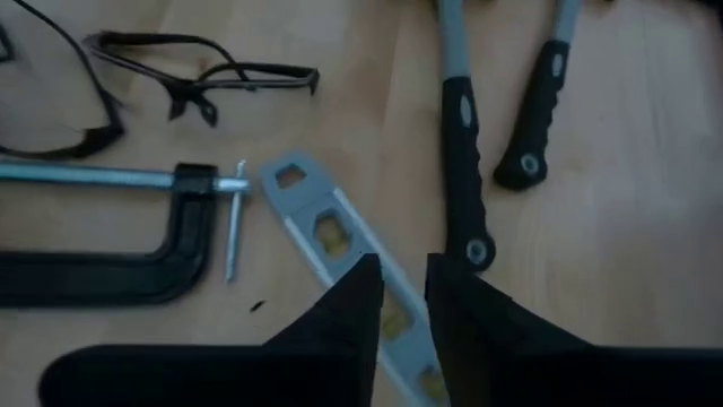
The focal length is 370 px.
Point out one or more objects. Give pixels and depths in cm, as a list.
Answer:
- silver flat level (340,249): 22.5 cm

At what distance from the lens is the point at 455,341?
7.9 cm

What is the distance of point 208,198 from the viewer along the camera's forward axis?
0.704ft

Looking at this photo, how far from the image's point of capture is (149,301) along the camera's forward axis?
0.643 ft

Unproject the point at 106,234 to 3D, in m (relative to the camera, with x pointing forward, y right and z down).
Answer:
(0.209, -0.147, 0.017)

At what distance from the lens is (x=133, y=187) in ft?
0.690

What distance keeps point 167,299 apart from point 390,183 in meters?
0.152

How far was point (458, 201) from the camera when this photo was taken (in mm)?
241

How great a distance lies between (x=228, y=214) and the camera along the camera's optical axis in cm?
22.7

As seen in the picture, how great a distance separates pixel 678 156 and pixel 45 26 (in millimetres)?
499

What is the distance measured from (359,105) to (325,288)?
136mm

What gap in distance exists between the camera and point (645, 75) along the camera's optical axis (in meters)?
0.347

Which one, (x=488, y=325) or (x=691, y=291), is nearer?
(x=488, y=325)

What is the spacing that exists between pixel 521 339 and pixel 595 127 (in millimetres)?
317

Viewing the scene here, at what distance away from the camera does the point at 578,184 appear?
0.938 ft

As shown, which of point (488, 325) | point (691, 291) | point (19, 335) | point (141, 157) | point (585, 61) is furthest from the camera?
point (585, 61)

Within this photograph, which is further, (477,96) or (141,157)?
(477,96)

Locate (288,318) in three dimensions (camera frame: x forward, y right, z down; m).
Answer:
(0.212, -0.044, 0.065)
